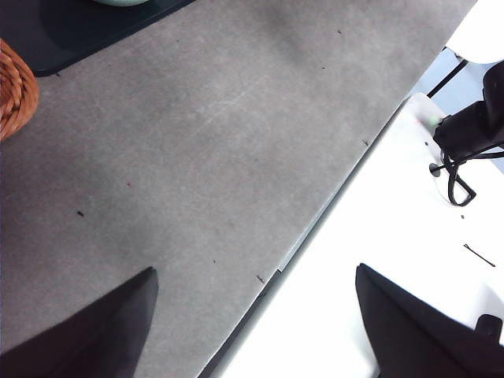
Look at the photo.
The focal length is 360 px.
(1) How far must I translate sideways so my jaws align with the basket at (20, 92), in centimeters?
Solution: left by 15.0
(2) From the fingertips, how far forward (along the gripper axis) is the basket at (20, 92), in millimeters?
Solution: 126
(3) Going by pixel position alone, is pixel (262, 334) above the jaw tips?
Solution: no
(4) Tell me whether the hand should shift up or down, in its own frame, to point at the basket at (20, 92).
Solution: up
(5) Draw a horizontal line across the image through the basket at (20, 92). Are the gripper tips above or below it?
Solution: below
